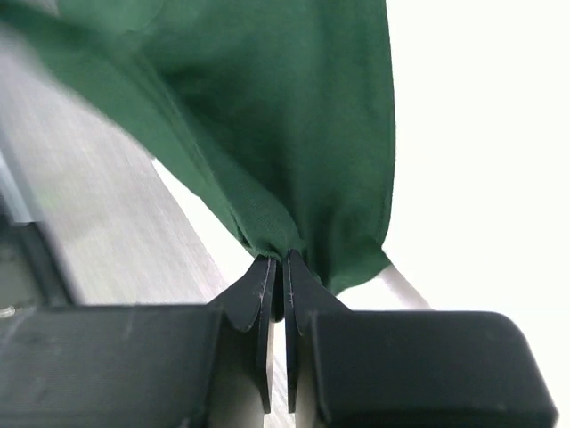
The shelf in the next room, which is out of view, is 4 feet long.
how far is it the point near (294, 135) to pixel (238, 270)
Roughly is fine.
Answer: They're about 9 cm apart.
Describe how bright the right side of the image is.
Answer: The right side is very bright and looks washed out to white.
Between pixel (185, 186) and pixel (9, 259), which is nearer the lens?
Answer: That's pixel (185, 186).
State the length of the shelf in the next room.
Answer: 4 feet
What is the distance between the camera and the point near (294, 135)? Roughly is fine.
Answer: It's roughly 18 cm from the lens.
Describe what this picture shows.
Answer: A dark two-fingered gripper pinches a piece of dark green fabric above a pale surface, with a blurry dark object at the left edge.
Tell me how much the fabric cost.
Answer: Can't tell from the photo.
